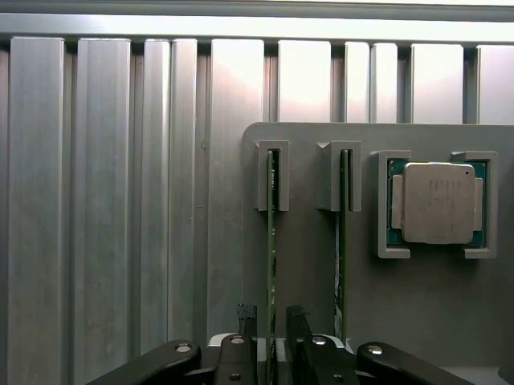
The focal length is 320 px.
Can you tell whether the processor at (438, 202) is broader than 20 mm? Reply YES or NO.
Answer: YES.
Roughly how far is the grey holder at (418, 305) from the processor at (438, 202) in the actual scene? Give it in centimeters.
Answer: 6.1 cm.
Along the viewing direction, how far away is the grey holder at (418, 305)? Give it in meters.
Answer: 0.180 m.
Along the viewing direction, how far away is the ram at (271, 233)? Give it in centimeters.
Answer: 16.1 cm.
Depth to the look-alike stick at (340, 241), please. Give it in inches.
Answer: 6.6 in.
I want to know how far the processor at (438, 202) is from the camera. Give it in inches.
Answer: 6.5 in.
